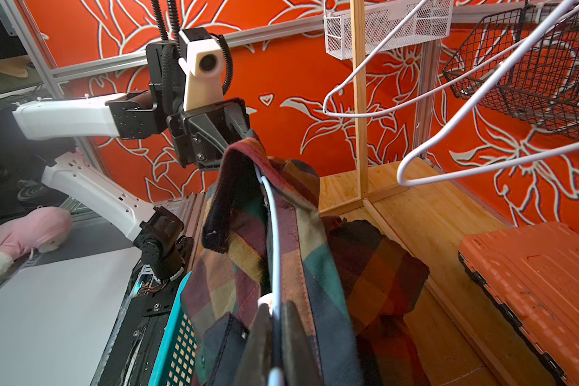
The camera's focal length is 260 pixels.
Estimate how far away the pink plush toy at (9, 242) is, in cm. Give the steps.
Physical span ≈ 10.1 cm
Edge pixels: (0, 224), (17, 258)
Span in the image = sqrt((17 - 0)^2 + (258 - 224)^2) = 38 px
Distance = focal length * physical span / span in the image = 260 * 10.1 / 38 = 69.1 cm
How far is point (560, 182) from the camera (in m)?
0.473
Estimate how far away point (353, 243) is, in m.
0.366
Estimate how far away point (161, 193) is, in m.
0.866
